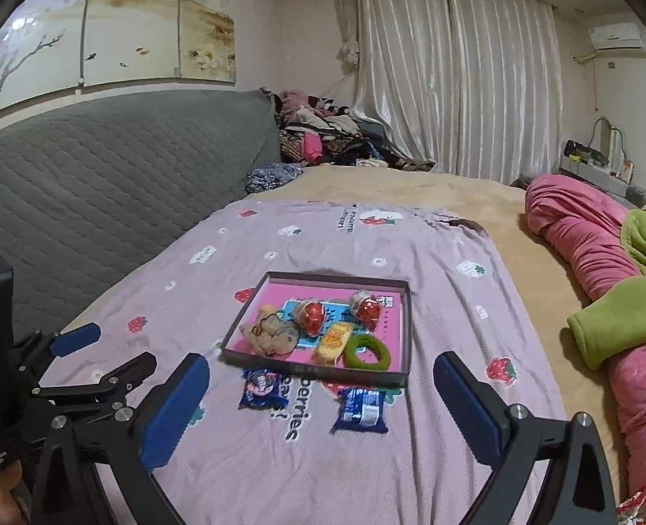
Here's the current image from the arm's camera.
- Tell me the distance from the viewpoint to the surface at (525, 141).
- ~80.3 in
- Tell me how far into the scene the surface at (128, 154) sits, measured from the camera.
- ~26.9 in
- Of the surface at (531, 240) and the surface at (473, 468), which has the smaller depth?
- the surface at (473, 468)
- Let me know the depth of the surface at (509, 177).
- ~89.6 in
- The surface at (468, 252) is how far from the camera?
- ~25.9 in
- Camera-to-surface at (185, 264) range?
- ~27.2 in
